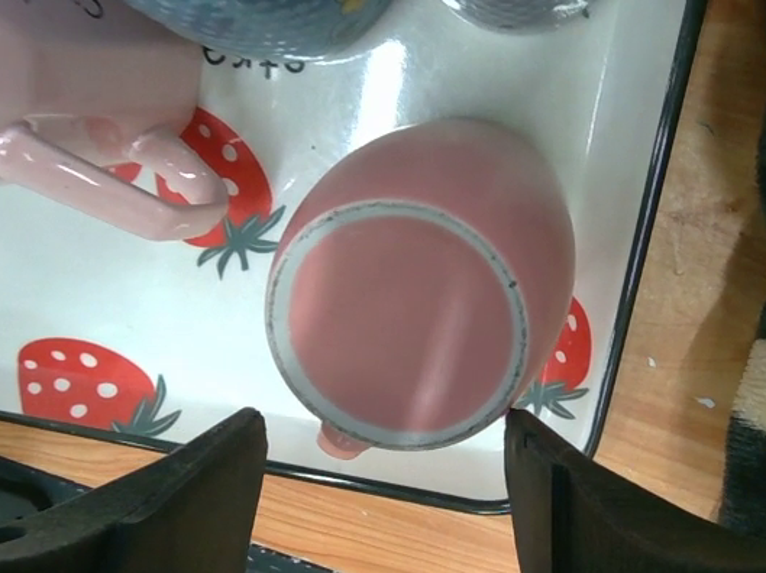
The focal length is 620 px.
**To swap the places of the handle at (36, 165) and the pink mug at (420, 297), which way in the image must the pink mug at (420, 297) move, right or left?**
left

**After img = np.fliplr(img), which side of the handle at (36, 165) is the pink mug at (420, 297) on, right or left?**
left

